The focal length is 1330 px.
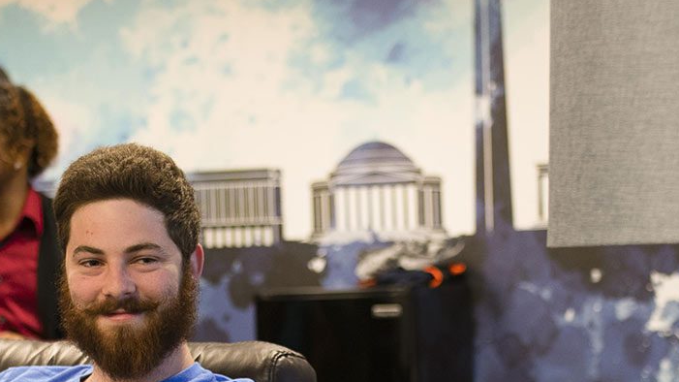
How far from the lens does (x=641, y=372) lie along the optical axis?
14.5ft

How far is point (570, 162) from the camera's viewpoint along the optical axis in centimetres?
175

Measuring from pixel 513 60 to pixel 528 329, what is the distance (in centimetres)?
93

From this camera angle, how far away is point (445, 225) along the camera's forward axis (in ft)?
15.3

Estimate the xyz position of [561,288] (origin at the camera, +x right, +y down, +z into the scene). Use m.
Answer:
(0.76, 0.33, 4.53)

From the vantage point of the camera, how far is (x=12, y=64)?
5.30m

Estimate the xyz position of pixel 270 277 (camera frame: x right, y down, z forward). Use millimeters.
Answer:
(-256, 323, 4951)

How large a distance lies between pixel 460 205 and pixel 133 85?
54.0 inches

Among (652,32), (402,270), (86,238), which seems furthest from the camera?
(402,270)

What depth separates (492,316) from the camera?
15.2 ft

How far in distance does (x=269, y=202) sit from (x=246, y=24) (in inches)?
26.2

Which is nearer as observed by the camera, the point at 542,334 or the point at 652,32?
the point at 652,32

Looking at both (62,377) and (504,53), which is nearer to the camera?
(62,377)

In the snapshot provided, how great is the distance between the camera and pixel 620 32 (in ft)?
5.54

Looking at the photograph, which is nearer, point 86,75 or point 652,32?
point 652,32

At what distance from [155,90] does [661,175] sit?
3.61m

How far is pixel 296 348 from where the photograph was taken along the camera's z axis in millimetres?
4390

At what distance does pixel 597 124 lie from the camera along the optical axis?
171 cm

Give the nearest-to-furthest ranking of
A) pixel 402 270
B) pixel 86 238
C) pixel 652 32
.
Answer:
pixel 652 32
pixel 86 238
pixel 402 270

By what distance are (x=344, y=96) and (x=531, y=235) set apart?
844 mm

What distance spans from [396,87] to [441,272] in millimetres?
706

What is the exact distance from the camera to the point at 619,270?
4.45 metres

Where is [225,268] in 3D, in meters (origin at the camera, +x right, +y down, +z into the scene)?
(-0.43, 0.29, 5.02)
